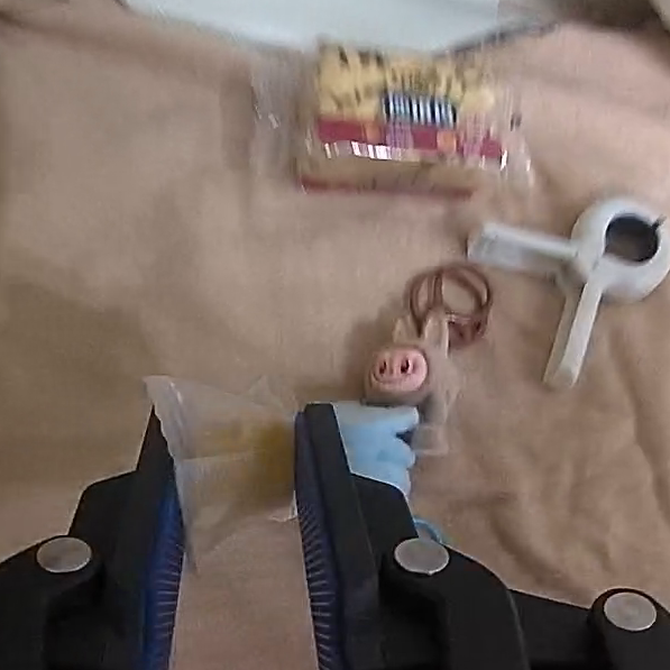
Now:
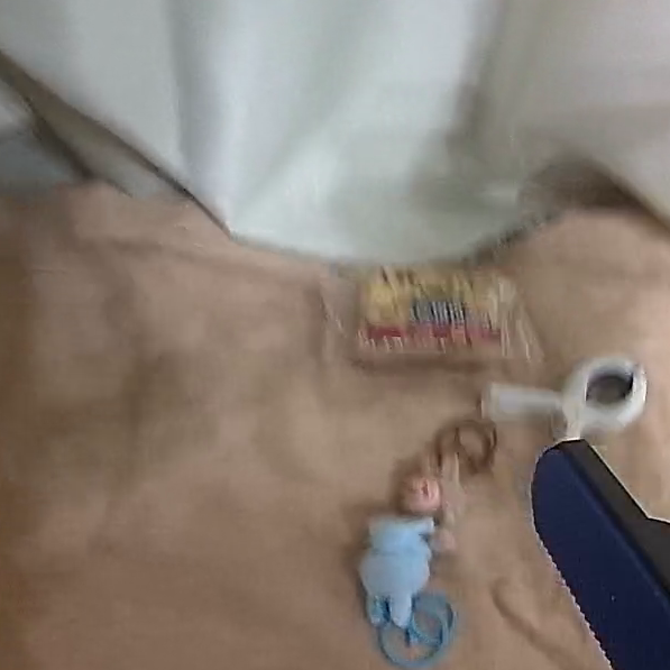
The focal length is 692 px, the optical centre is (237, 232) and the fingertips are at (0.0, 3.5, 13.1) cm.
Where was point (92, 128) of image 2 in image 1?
out of view
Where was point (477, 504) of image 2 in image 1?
[471, 385]
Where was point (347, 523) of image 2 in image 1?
[283, 405]
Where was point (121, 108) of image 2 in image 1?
out of view
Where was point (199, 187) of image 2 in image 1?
out of view
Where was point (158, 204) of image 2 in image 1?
out of view
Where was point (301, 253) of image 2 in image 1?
[221, 28]
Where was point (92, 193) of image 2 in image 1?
out of view
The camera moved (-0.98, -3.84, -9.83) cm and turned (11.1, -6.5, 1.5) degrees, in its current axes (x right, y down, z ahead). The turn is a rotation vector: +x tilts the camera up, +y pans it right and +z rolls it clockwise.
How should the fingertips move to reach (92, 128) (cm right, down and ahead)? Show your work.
Same point in image 1: out of view, so can't triangulate
Estimated depth: about 33.0 cm
Right of the camera: about -7.1 cm
Down from the camera: about -5.1 cm
Offset = (right, down, depth) - fingertips = (-7.1, -5.1, 33.0) - (0.0, 3.5, 13.1) = (-7.1, -8.6, 19.9) cm
Between the fingers? no
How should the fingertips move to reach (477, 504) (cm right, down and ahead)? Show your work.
Same point in image 1: (471, 385)
Lens distortion: too large to triangulate
Estimated depth: about 29.7 cm
Right of the camera: about 11.4 cm
Down from the camera: about 12.9 cm
Offset = (right, down, depth) - fingertips = (11.4, 12.9, 29.7) - (0.0, 3.5, 13.1) = (11.4, 9.4, 16.6) cm
Between the fingers? no
